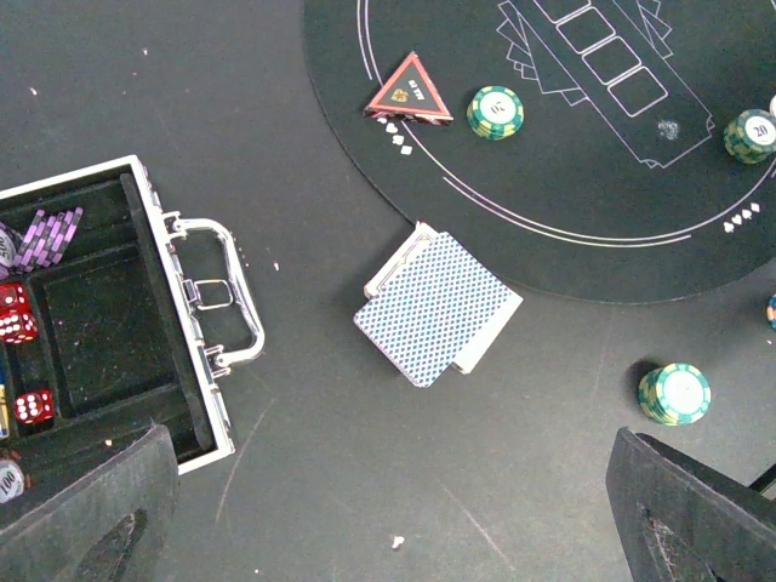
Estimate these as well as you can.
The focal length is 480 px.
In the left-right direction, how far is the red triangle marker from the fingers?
Right by 9 mm.
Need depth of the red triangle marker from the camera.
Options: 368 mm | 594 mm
368 mm
